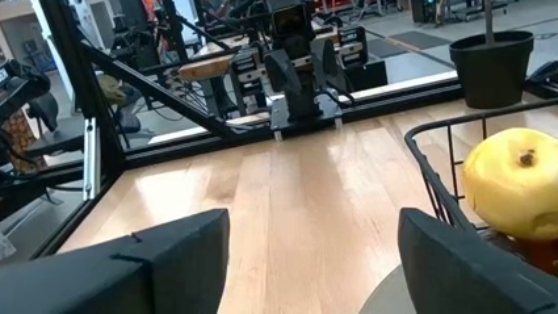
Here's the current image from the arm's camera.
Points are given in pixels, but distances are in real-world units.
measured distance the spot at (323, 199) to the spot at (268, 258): 122 millimetres.
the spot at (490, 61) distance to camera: 628 millimetres.
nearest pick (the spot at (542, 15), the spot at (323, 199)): The spot at (323, 199).
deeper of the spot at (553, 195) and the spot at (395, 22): The spot at (395, 22).
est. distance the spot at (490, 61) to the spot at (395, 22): 4588 millimetres.
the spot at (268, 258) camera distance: 435 millimetres.
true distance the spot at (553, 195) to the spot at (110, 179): 687 millimetres.
